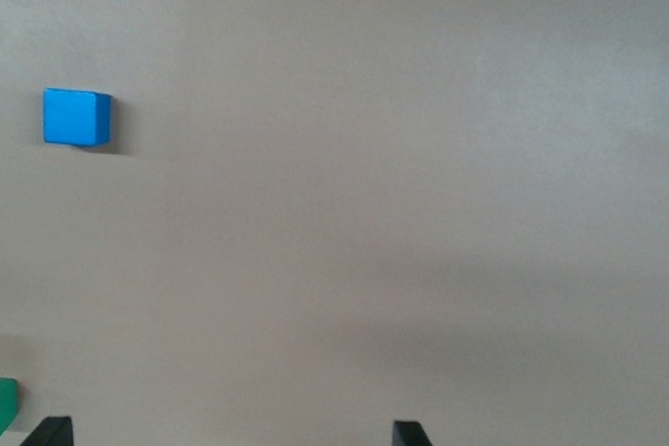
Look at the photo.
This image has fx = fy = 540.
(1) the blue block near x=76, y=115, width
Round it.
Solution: 6 cm
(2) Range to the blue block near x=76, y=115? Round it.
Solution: 50 cm
